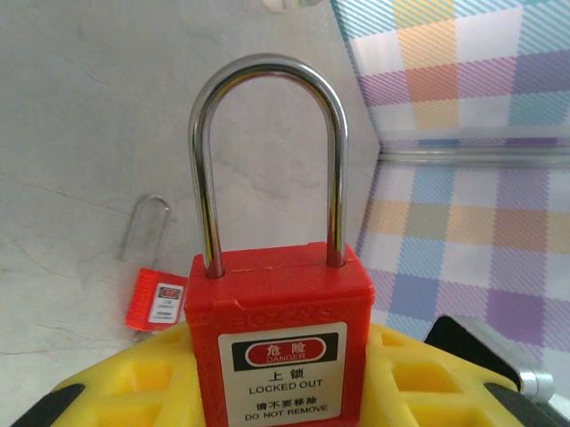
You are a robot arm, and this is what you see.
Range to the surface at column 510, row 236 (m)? Maybe 0.694 metres.
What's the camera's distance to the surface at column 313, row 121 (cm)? 51.4 centimetres, roughly.
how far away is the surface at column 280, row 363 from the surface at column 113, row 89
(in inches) Around 9.4 inches.
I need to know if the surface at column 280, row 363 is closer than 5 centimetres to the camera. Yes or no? No.
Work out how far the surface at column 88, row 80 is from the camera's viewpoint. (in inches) Somewhere near 9.0 inches.
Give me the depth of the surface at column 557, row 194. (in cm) The surface at column 557, row 194 sits about 69.1 centimetres away.
